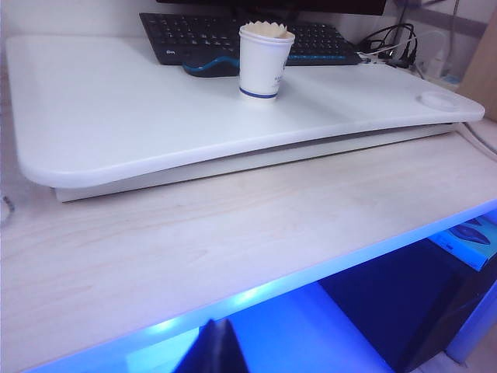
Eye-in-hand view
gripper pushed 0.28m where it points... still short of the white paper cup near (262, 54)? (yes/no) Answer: yes
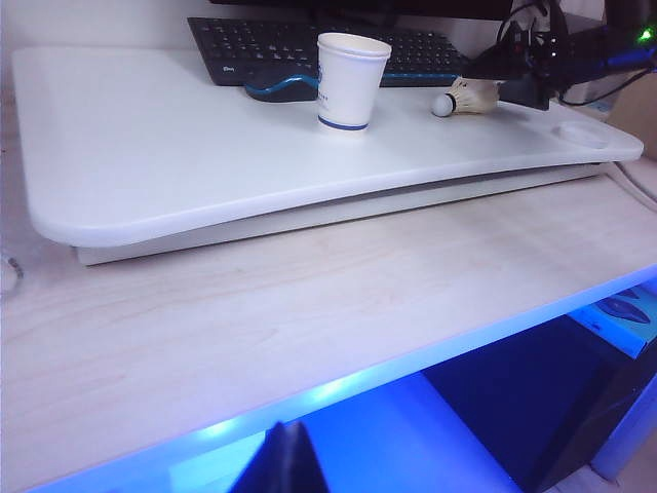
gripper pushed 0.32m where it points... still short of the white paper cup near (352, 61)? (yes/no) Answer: yes
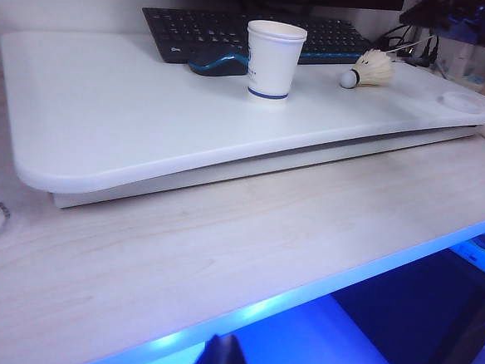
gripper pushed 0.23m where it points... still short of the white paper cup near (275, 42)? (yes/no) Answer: yes
